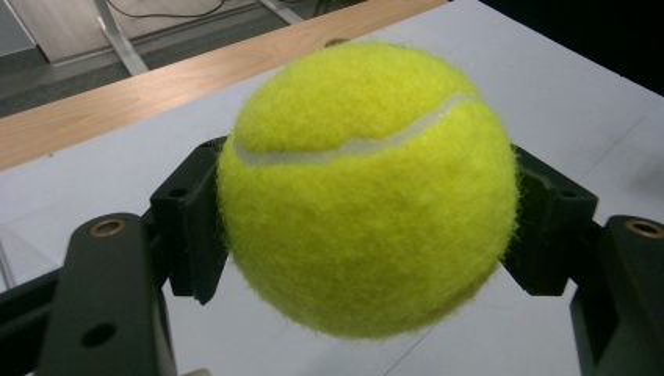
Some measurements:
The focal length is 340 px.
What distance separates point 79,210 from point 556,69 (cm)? The distance of point 79,210 from point 556,69 is about 54.4 centimeters.
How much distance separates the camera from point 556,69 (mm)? The z-distance from the camera to point 556,69 is 437 millimeters.
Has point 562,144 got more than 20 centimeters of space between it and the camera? yes
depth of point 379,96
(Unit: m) Relative to the camera, point 379,96 sits at a depth of 0.065 meters.
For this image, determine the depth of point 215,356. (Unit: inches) From where the picture was taken, point 215,356 is about 8.1 inches away.
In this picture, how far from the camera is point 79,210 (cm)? Looking through the camera, point 79,210 is about 25.8 centimeters away.
